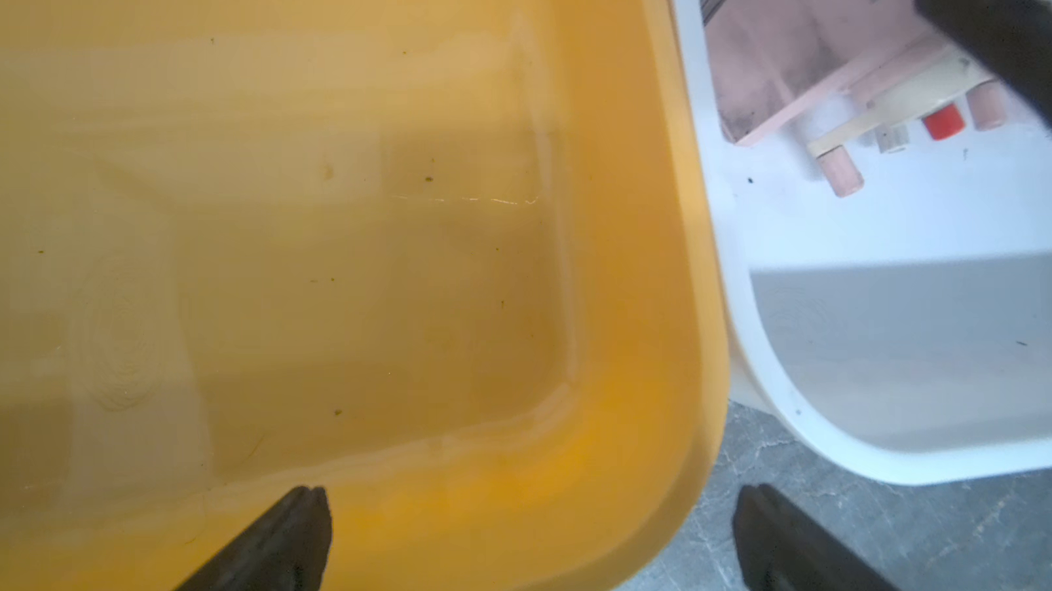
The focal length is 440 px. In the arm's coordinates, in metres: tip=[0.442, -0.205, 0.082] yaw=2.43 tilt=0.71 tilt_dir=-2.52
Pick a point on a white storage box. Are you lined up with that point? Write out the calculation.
White storage box: pixel (946, 309)
Going straight down, the gripper lands at: (491, 443)
Offset right in the picture: about 0.216 m
Offset up in the picture: about 0.049 m
Picture right, in the arm's axes = (cos(yaw), sin(yaw)) = (cos(2.43), sin(2.43)) = (-0.757, 0.653)
Picture up, in the arm's axes = (-sin(yaw), cos(yaw)) = (-0.653, -0.757)
Move = offset right * picture right + offset up * picture up = 0.216 * (-0.757, 0.653) + 0.049 * (-0.653, -0.757) = (-0.196, 0.104) m
Target = tip + move = (0.442, -0.205) + (-0.196, 0.104) = (0.246, -0.101) m
Length of the move = sqrt((-0.196)^2 + 0.104^2) = 0.222 m
Lined up (within 0.02 m)? 0.222 >= 0.02, so no
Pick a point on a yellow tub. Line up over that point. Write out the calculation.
Yellow tub: pixel (308, 230)
Going straight down, the gripper lands at: (491, 443)
Offset right in the picture: about -0.069 m
Offset up in the picture: about 0.072 m
Picture right, in the arm's axes = (cos(yaw), sin(yaw)) = (cos(2.43), sin(2.43)) = (-0.757, 0.653)
Picture up, in the arm's axes = (-sin(yaw), cos(yaw)) = (-0.653, -0.757)
Move = offset right * picture right + offset up * picture up = -0.069 * (-0.757, 0.653) + 0.072 * (-0.653, -0.757) = (0.005, -0.100) m
Target = tip + move = (0.442, -0.205) + (0.005, -0.100) = (0.447, -0.305) m
Length of the move = sqrt(0.005^2 + (-0.100)^2) = 0.100 m
Already lined up (within 0.02 m)? 0.100 >= 0.02, so no
